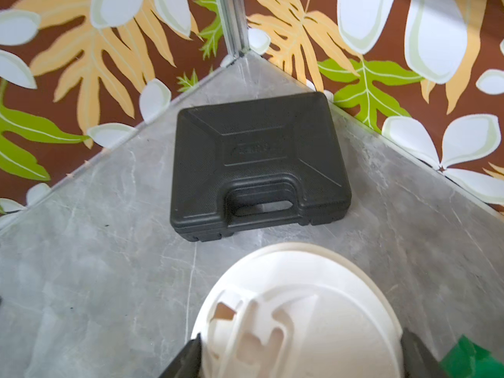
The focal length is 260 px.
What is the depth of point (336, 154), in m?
0.350
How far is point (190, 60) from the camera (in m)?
0.528
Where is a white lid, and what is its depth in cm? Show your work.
Location: (297, 324)
Endpoints: (202, 340), (399, 340)
Apparent size = 399 - 202 = 197 px
True size ≈ 7.0 cm
Depth = focal length · true size / apparent size = 260 · 7.0 / 197 = 9.2 cm
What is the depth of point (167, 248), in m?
0.369
